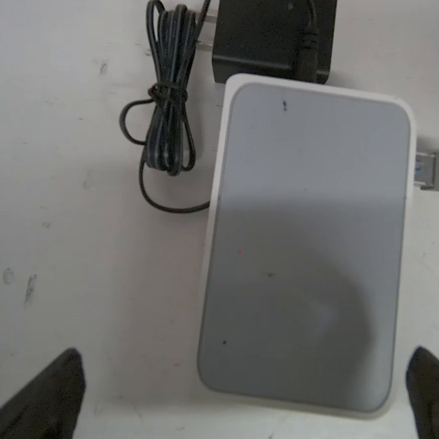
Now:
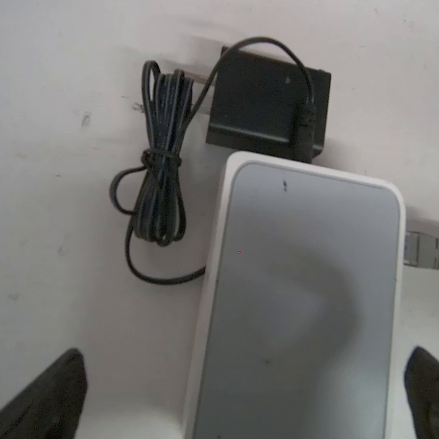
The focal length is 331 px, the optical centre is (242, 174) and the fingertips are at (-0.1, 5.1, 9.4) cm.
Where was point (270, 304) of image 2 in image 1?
[272, 221]
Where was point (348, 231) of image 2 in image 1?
[352, 149]
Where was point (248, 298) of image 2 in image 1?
[251, 215]
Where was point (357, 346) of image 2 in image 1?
[363, 265]
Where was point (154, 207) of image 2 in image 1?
[161, 136]
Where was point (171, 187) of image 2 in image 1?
[178, 118]
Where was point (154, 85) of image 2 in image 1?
[157, 21]
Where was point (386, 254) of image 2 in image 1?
[394, 172]
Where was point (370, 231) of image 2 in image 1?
[377, 148]
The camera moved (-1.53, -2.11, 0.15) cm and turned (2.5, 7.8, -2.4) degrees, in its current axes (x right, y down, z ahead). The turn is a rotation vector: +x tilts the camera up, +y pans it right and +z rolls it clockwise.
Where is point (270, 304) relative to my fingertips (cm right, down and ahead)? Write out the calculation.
Same point in image 1: (272, 221)
Lens distortion: small
Corrected for the turn = (272, 221) rotated by (-2.5, -7.8, 2.4) degrees = (225, 236)
Shift in y = 236 − 304 = -68 px
Pixels from centre = 236 − 174 = 62 px
Depth = (focal length × move down − pixels from centre × move ahead) ÷ shift = (331 × (-2.11) − 62 × 0.15) ÷ (-68) = (-698.41 − 9.3) ÷ (-68) = -707.71 ÷ (-68) = 10.4 cm
Right of the camera ≈ 0.9 cm
Down from the camera ≈ 3.8 cm
From the fingertips = (right, down, depth) − fingertips = (0.9, 3.8, 10.4) − (-0.1, 5.1, 9.4) = (1.0, -1.3, 1.0) cm
Between the fingers? maybe
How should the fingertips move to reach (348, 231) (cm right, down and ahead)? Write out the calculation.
Same point in image 1: (352, 149)
Lens distortion: small
Corrected for the turn = (352, 149) rotated by (-2.5, -7.8, 2.4) degrees = (304, 168)
Shift in y = 168 − 231 = -63 px
Pixels from centre = 168 − 174 = -6 px
Depth = (focal length × move down − pixels from centre × move ahead) ÷ shift = (331 × (-2.11) − (-6) × 0.15) ÷ (-63) = (-698.41 − (-0.9)) ÷ (-63) = -697.51 ÷ (-63) = 11.1 cm
Right of the camera = (x − centre x) × depth ÷ focal length = (348 − 242) × 11.1 ÷ 331 = 3.6 cm
Down from the camera = (y − centre y) × depth ÷ focal length = (231 − 174) × 11.1 ÷ 331 = 1.9 cm
From the fingertips = (right, down, depth) − fingertips = (3.6, 1.9, 11.1) − (-0.1, 5.1, 9.4) = (3.7, -3.2, 1.7) cm
Between the fingers? no
